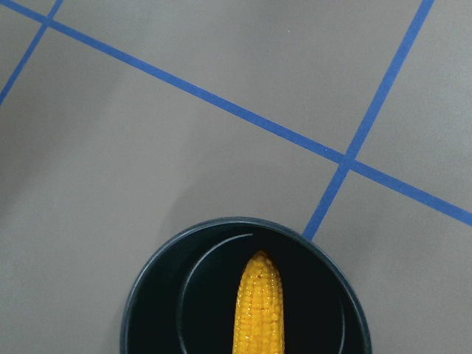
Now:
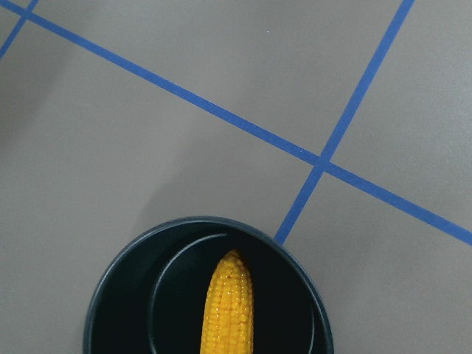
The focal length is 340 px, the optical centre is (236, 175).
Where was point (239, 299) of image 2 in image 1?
[270, 299]
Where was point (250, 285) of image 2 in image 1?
[280, 284]
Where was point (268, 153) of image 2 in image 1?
[293, 152]
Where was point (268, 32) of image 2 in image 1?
[288, 31]
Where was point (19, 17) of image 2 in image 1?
[40, 24]
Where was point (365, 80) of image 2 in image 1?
[388, 76]
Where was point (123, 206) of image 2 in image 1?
[149, 208]
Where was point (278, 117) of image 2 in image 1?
[301, 116]
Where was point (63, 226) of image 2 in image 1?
[91, 229]
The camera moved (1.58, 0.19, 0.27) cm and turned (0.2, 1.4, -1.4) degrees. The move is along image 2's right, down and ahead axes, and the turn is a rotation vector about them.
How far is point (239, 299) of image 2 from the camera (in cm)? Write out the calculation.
Match in image 1: (270, 299)
Lens distortion: small
With the camera's turn undone = (270, 299) rotated by (-0.2, -1.4, 1.4) degrees = (259, 301)
Parallax in x = 259 − 239 = 20 px
Pixels from centre = 259 − 236 = 23 px
Depth = (focal length × move right − pixels from centre × move ahead) / parallax = (340 × 1.58 − 23 × 0.27) / 20 = (537.2 − 6.21) / 20 = 530.99 / 20 = 26.5 cm
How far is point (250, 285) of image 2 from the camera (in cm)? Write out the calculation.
Match in image 1: (280, 284)
Lens distortion: small
With the camera's turn undone = (280, 284) rotated by (-0.2, -1.4, 1.4) degrees = (269, 286)
Parallax in x = 269 − 250 = 19 px
Pixels from centre = 269 − 236 = 33 px
Depth = (focal length × move right − pixels from centre × move ahead) / parallax = (340 × 1.58 − 33 × 0.27) / 19 = (537.2 − 8.91) / 19 = 528.29 / 19 = 27.8 cm
